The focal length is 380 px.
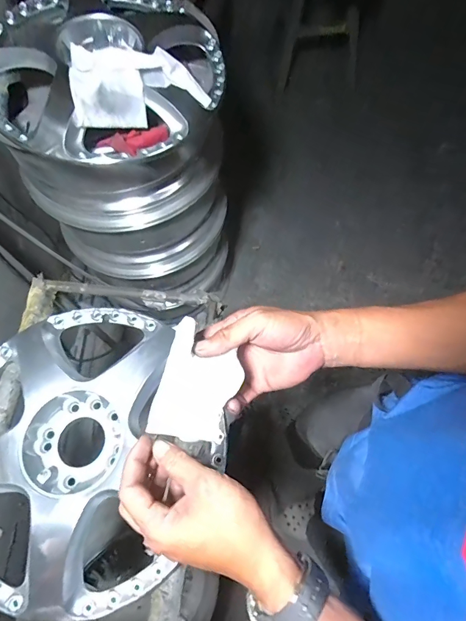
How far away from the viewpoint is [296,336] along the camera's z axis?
359 millimetres

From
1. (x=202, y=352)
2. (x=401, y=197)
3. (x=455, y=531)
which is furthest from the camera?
(x=401, y=197)

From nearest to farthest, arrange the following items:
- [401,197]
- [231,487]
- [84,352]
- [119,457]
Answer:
[231,487] < [119,457] < [84,352] < [401,197]

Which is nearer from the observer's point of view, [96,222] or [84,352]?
[96,222]

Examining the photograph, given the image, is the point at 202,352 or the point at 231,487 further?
the point at 202,352

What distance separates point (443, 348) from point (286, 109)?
1.30 meters

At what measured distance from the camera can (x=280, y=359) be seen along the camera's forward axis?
1.244 feet

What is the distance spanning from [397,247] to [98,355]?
1.24 metres

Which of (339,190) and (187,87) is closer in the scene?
(187,87)

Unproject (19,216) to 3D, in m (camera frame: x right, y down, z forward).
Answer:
(-0.570, -0.251, 1.003)

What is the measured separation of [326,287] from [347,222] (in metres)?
0.34

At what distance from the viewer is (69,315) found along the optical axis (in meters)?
0.62

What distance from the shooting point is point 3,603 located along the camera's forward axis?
0.47 meters

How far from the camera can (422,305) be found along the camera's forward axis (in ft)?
1.21

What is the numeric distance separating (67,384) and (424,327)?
18.56 inches

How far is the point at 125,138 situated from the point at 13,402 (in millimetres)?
462

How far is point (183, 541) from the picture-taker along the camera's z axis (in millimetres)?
281

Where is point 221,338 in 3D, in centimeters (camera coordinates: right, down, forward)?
(-1.1, 2.6, 35.7)

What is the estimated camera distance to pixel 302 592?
0.882 feet

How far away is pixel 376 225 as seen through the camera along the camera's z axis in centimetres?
153.7

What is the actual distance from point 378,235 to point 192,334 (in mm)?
1392

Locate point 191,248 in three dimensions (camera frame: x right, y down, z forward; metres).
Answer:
(-0.117, -0.176, 1.068)

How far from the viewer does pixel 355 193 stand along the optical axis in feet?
5.17
